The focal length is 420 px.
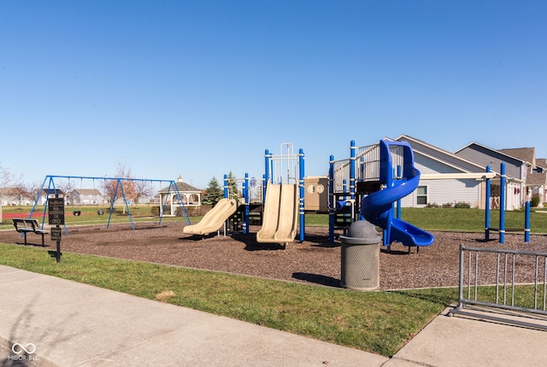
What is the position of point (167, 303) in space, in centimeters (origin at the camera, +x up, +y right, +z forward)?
(-180, -159, 623)

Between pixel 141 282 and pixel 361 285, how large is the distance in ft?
13.2

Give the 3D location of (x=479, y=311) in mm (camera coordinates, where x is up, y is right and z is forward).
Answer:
(-1710, 2751, 5562)

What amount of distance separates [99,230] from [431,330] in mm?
20096

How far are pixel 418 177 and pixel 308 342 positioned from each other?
796 cm

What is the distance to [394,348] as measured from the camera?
14.0ft

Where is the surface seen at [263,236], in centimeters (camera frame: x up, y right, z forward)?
(-160, -30, 1248)

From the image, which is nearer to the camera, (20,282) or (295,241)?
(20,282)

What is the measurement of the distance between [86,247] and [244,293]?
9.30m

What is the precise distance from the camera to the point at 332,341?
451 centimetres

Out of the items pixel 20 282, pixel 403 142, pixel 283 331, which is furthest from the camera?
pixel 403 142

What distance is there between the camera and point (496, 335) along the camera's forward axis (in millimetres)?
4617

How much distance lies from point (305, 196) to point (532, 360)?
1082cm

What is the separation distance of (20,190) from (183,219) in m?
36.4

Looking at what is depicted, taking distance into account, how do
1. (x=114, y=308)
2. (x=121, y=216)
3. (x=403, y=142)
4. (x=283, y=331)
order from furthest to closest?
(x=121, y=216), (x=403, y=142), (x=114, y=308), (x=283, y=331)

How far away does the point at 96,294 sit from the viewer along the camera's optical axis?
22.6ft

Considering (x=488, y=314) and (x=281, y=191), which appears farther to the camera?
(x=281, y=191)

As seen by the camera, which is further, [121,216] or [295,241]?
[121,216]

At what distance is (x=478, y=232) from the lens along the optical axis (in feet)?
57.6

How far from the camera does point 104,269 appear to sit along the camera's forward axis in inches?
366

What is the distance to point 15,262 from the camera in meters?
10.4

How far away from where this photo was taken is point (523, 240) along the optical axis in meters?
14.6

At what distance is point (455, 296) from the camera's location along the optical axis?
6.41 metres
